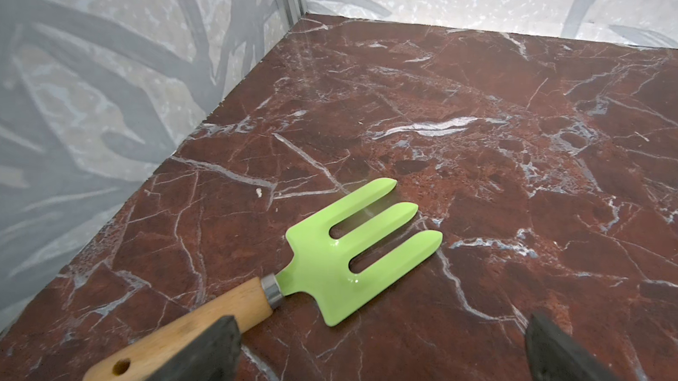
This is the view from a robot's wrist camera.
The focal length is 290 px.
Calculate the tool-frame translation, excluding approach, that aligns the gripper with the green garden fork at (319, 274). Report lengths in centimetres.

You'd move 3.8 cm to the left and 4.6 cm down.

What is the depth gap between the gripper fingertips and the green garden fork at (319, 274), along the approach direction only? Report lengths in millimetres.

Roughly 67 mm.

